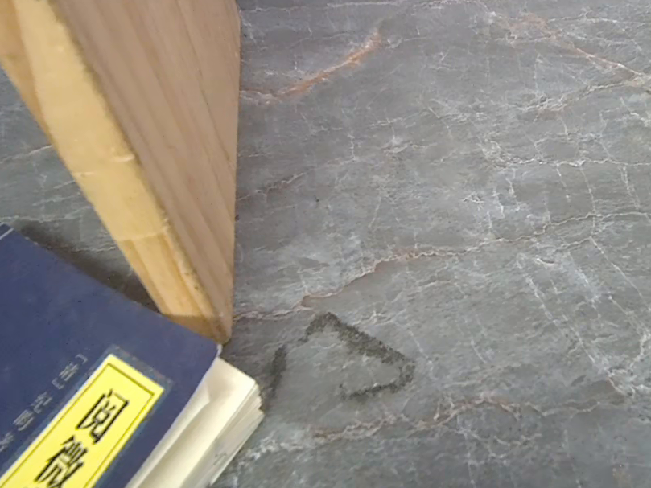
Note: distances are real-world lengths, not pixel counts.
point (84, 28) → point (610, 469) length:
17.5 cm
point (378, 288) / point (315, 187) distance:
5.6 cm
spatial distance point (566, 251) to point (259, 172):
13.4 cm
camera depth of point (84, 28):
12.3 cm
how much farther point (315, 187) is than point (221, 333):
4.4 cm
measured depth of point (610, 469):
15.5 cm
